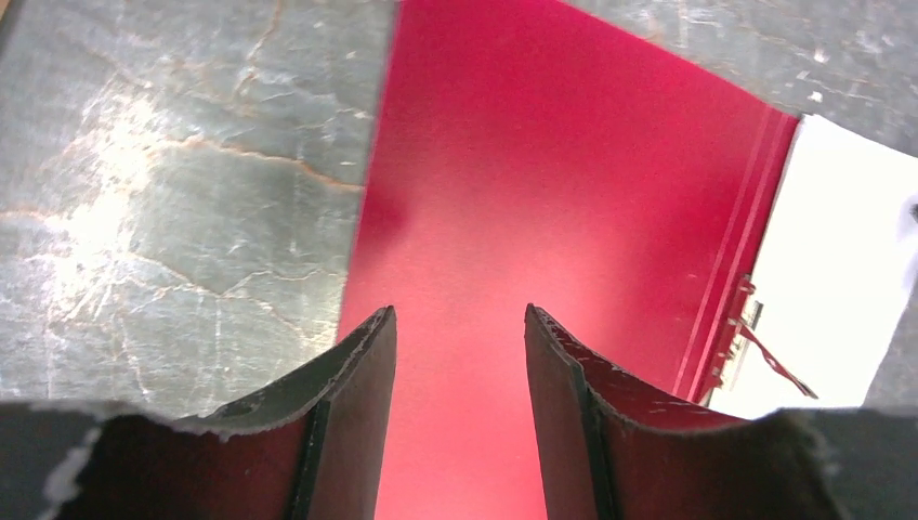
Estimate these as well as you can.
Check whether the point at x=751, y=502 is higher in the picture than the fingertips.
no

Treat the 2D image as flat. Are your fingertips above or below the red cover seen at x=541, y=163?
below

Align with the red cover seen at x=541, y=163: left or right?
right

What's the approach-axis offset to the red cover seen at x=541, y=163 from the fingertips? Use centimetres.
10.0 centimetres

